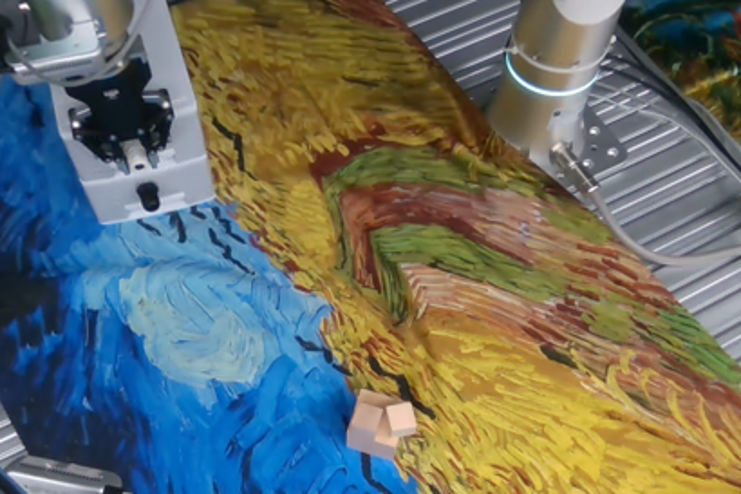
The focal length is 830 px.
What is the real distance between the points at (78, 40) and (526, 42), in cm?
55.3
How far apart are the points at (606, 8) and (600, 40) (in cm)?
5.8
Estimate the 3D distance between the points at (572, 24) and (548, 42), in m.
0.042
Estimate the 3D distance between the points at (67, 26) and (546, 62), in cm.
58.3
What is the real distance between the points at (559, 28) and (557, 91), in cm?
10.7
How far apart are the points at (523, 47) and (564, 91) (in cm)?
8.1
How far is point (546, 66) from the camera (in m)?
1.056
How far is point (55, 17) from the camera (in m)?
0.773
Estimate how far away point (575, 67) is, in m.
1.052
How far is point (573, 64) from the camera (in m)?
1.045
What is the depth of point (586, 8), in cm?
96.5
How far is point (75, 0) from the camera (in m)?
0.761
